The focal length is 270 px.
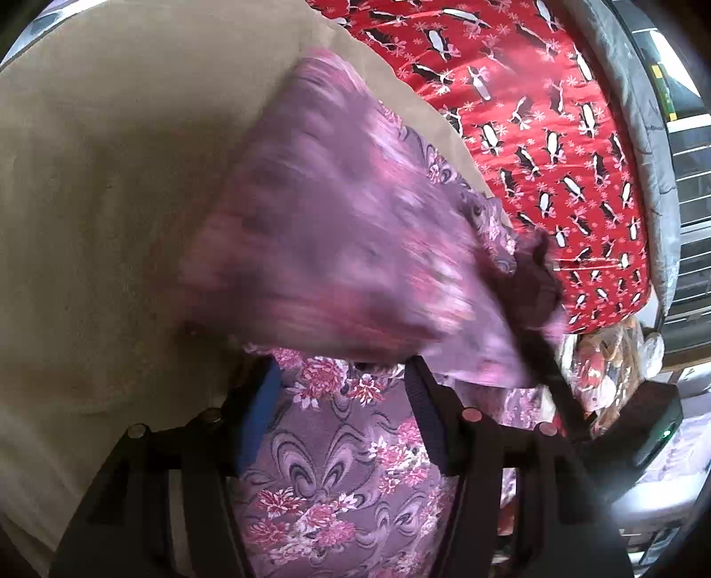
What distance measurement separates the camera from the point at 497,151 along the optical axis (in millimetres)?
329

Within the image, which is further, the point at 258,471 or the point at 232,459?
the point at 258,471

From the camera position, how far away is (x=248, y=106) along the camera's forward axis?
0.421 feet

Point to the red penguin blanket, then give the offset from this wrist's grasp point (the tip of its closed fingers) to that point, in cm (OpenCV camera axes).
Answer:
(533,111), offset (25.9, -27.8, 11.5)

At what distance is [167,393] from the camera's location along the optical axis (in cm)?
9.5

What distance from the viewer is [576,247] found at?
0.372 m

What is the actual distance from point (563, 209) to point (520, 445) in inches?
17.82

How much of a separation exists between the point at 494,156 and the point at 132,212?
0.443 metres

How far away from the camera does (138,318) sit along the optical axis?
0.301 ft

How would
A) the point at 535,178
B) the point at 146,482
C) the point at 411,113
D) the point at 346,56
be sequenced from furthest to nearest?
the point at 535,178 → the point at 411,113 → the point at 346,56 → the point at 146,482

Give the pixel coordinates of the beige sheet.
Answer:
(111, 200)

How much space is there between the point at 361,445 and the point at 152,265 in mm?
149

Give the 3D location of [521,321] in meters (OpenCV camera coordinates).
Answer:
(0.133, 0.023, 0.173)

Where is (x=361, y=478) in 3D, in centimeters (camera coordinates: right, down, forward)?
(1.1, 11.9, 14.4)

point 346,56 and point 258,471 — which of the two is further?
point 346,56

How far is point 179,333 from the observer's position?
10.2cm

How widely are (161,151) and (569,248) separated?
588 millimetres

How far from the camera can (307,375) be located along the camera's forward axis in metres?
0.130

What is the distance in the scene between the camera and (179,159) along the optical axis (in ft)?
0.347
